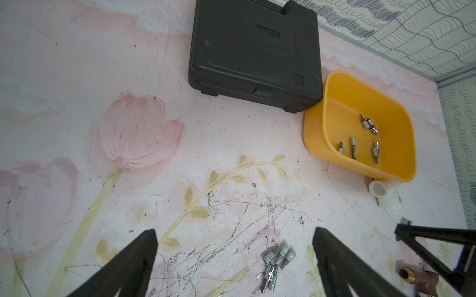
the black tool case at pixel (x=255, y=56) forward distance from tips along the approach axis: 22.3 cm
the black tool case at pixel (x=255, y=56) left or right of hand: right
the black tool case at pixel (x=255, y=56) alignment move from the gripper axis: right by 3.2 cm / up by 8.6 cm
